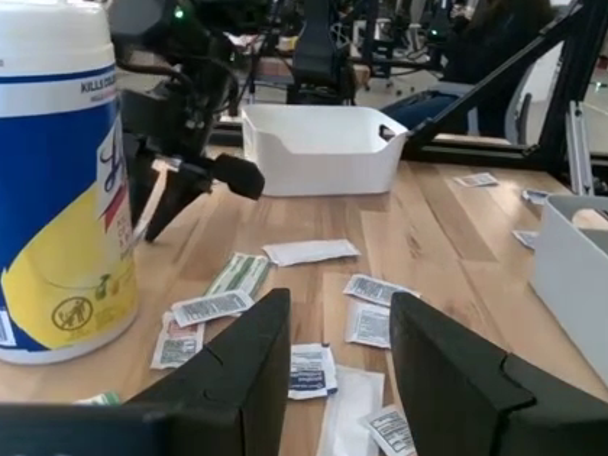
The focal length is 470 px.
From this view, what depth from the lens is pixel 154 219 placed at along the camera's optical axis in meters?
0.451

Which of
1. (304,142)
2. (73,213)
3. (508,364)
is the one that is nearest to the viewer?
(508,364)

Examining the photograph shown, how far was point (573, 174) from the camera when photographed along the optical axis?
649 mm

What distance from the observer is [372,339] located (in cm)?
34.8

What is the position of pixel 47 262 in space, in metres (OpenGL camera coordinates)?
(-0.149, -0.020, -0.271)

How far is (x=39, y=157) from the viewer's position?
0.245 metres

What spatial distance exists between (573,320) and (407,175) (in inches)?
14.18

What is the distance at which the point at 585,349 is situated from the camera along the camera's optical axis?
13.46 inches

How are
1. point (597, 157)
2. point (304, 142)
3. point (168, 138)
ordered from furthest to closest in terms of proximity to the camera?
1. point (597, 157)
2. point (304, 142)
3. point (168, 138)

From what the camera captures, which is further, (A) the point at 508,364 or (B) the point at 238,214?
(B) the point at 238,214

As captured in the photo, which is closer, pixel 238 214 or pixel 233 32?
pixel 233 32

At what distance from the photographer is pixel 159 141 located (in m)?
0.423

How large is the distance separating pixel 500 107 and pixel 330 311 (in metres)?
0.648

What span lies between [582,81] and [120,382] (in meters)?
0.704

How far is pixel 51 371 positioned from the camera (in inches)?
11.77

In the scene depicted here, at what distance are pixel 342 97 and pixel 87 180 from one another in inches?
19.83

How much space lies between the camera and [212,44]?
41.3cm

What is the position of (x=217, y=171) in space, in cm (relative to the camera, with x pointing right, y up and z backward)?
(-7.9, 5.1, -43.0)

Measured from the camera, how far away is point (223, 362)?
6.9cm

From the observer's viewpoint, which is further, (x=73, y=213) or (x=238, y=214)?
(x=238, y=214)

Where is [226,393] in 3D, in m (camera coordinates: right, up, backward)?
(-0.010, -0.021, -0.060)

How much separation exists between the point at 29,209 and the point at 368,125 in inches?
20.59

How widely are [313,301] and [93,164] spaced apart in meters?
0.201
